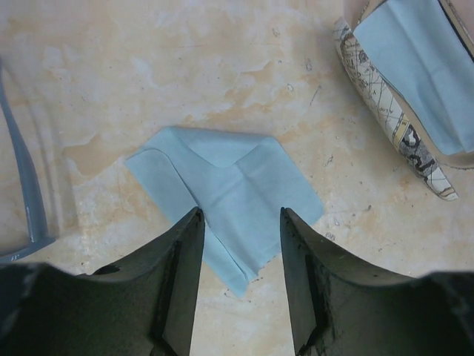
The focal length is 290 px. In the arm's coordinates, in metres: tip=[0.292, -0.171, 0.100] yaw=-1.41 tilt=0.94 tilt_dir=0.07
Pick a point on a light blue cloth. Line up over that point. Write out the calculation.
Light blue cloth: pixel (241, 177)
Where the gripper would land: (231, 209)
Gap right in the picture ≈ 0.008 m
Gap up in the picture ≈ 0.025 m
Picture right, in the arm's axes = (cos(yaw), sin(yaw)) = (cos(-1.41), sin(-1.41)) = (0.160, -0.987)
Picture up, in the arm's axes = (-sin(yaw), cos(yaw)) = (0.987, 0.160)
Move = gap right × picture right + gap up × picture up = 0.008 × (0.160, -0.987) + 0.025 × (0.987, 0.160) = (0.026, -0.004) m
Goal = tip + move = (0.292, -0.171) + (0.026, -0.004) = (0.318, -0.175) m
Length of the move = √(0.026² + (-0.004)²) = 0.026 m
Lined up before the move (within 0.02 m)? 0.026 ≥ 0.02, so no
